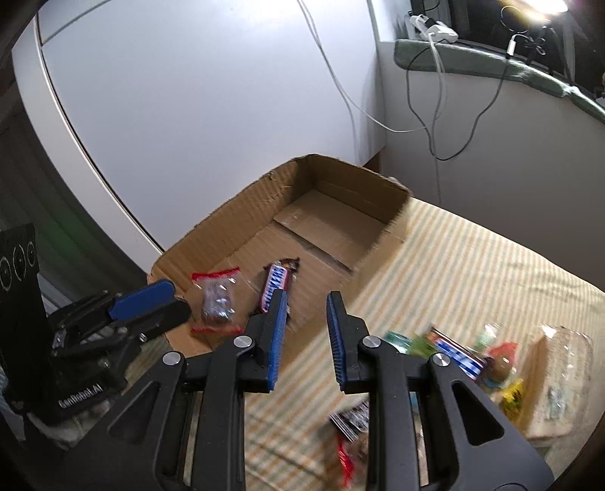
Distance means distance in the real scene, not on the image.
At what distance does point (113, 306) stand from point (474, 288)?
0.32 metres

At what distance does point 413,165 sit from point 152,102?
0.62 m

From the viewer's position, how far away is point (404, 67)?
0.39 m

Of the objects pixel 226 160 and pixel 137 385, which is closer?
pixel 137 385

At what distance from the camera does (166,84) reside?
0.20 meters

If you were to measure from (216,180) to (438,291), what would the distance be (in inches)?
12.31

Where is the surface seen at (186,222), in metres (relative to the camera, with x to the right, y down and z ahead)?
(-0.167, -0.025, 0.305)

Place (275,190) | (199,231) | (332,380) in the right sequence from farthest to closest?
(275,190), (199,231), (332,380)

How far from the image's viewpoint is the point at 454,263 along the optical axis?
21.0cm

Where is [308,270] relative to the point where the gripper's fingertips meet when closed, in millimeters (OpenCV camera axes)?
(4, -3, 118)

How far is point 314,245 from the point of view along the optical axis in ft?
0.88

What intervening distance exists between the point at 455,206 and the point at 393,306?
51.7cm

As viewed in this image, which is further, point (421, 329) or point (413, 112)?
point (413, 112)

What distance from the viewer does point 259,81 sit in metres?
0.28

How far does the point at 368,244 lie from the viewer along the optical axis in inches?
9.88

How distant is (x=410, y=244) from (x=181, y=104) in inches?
12.58

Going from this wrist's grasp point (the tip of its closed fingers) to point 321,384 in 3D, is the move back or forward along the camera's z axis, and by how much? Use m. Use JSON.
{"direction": "forward", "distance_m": 0.041}

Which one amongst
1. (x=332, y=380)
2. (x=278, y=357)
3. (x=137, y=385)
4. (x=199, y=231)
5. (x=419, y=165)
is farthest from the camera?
(x=419, y=165)

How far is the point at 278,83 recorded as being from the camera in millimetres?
305

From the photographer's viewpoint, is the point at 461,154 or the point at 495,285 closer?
the point at 495,285

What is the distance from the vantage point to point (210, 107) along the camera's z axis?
255 mm

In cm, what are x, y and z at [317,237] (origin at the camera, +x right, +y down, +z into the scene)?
(1.7, -0.3, 27.3)

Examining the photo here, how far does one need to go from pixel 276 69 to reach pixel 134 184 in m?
0.26

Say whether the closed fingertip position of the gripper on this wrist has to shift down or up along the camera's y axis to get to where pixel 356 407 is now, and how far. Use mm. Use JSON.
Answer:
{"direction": "down", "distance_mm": 94}

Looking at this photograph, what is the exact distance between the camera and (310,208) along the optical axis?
0.31 metres

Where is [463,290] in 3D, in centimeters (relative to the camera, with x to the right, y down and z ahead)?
(15.9, 5.0, 18.9)

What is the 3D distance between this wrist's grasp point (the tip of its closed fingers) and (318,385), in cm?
9.7
